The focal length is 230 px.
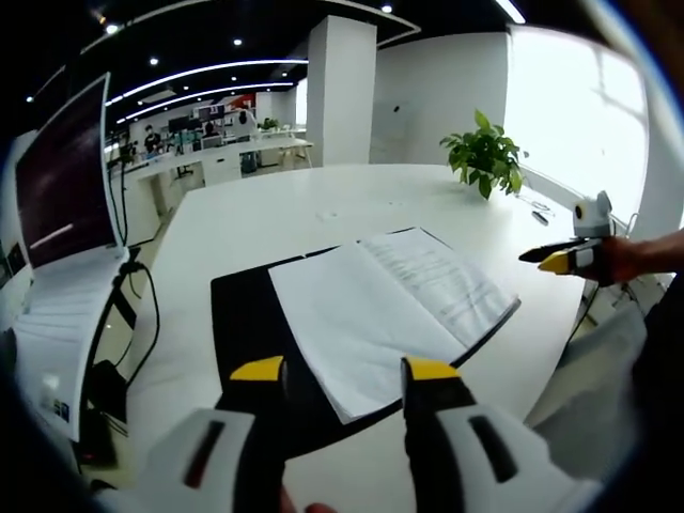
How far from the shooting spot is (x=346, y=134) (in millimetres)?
2678

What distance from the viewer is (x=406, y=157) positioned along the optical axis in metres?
3.035

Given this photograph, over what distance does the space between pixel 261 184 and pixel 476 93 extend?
264.1 cm

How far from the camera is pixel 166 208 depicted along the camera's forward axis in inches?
93.65

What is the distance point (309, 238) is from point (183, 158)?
268.3 centimetres

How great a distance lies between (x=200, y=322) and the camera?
0.281 meters

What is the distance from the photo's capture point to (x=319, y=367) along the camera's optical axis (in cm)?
24.3

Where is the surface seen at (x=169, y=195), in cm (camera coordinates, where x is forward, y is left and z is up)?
(251.0, 260.2, 91.8)

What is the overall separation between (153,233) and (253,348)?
273.5cm

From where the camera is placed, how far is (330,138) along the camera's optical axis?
2.619 meters

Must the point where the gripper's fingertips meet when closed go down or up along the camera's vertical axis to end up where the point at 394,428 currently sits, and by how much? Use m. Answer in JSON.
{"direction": "down", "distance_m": 0.121}

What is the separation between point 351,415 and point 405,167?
1290 millimetres

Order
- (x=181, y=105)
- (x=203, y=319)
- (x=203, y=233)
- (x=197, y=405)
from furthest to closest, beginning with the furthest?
(x=181, y=105) → (x=203, y=233) → (x=203, y=319) → (x=197, y=405)

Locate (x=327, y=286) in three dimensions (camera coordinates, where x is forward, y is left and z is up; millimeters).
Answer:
(359, 27, -48)

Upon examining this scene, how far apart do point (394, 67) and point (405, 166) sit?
2.765m

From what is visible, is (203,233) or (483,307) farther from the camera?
(203,233)

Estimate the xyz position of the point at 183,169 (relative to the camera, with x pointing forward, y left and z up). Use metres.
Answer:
(4.403, 4.164, 2.259)

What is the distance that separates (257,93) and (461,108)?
6278 mm

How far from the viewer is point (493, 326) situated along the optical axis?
0.282 m

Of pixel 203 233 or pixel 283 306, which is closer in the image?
pixel 283 306

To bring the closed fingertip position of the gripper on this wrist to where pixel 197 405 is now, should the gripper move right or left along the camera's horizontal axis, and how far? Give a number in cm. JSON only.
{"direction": "left", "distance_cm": 17.5}

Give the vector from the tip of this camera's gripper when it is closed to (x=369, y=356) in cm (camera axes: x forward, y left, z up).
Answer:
(14.0, -2.7, -6.3)

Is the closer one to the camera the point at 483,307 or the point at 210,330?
the point at 210,330

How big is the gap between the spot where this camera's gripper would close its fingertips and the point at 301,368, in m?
0.156

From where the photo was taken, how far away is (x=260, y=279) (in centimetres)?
37.2

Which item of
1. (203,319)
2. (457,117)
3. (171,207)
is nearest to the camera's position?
(203,319)

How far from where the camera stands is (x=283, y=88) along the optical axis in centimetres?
553.2
